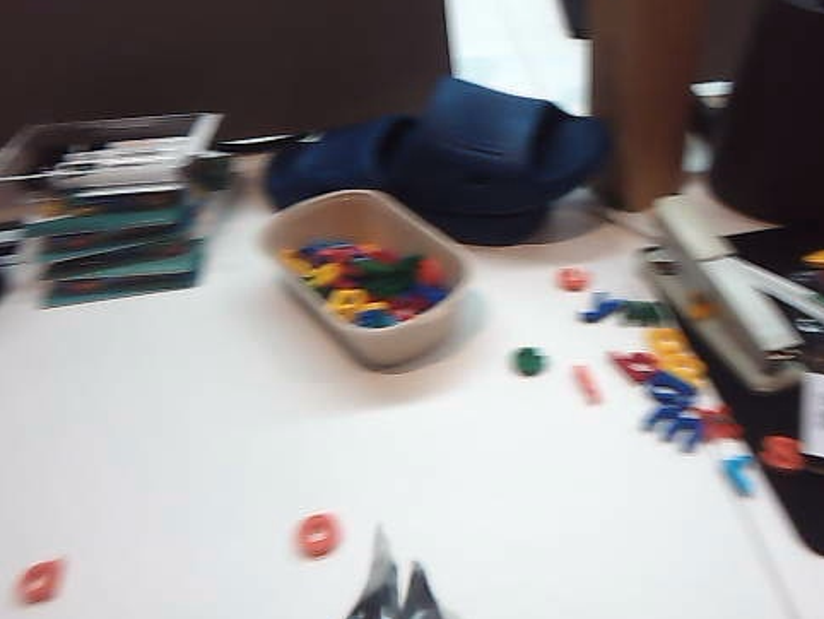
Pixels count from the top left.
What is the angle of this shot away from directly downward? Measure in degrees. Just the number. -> 51
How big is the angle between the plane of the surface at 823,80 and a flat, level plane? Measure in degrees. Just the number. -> 83
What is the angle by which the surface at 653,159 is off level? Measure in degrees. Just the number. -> 90
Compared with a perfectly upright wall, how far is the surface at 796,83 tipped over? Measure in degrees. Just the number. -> 6
